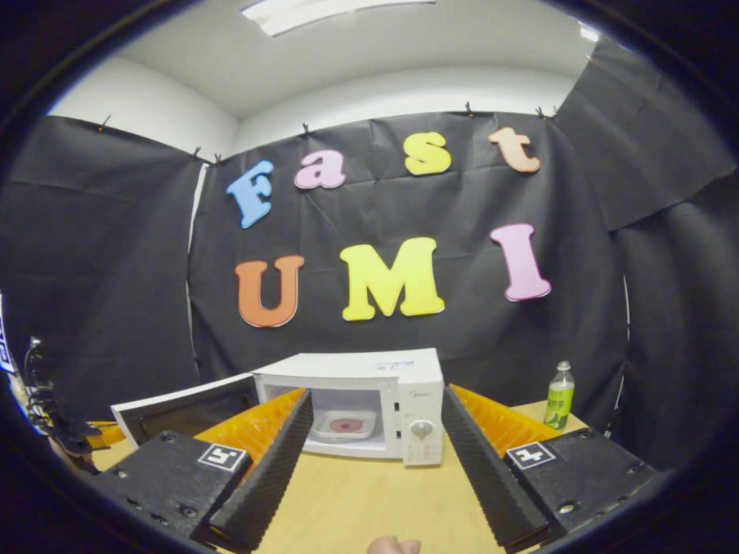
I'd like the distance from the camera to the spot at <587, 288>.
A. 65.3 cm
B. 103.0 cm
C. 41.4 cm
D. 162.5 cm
A
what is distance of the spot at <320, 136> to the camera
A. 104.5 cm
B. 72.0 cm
A
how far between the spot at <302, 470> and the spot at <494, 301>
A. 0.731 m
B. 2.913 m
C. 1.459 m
A
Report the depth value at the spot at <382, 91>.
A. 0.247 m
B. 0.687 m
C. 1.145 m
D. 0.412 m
C
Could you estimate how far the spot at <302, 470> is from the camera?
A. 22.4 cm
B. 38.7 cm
B
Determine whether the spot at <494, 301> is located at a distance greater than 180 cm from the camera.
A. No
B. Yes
A
